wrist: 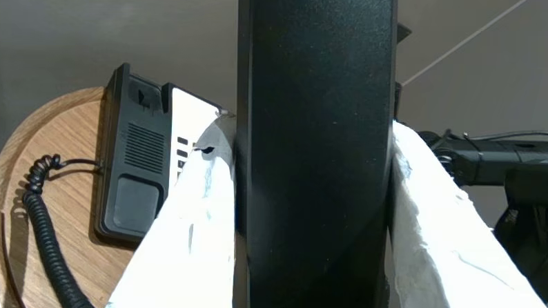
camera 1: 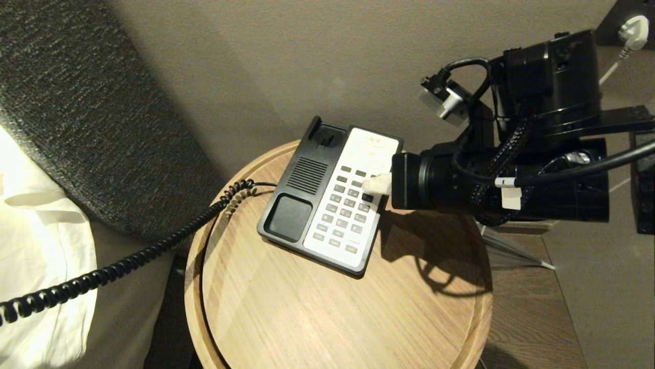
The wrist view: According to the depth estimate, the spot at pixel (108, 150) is 19.1 in from the camera.
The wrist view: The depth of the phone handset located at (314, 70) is 3.6 in.
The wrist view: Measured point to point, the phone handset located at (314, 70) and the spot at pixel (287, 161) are 0.8 in apart.
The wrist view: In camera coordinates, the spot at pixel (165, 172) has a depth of 20.4 in.
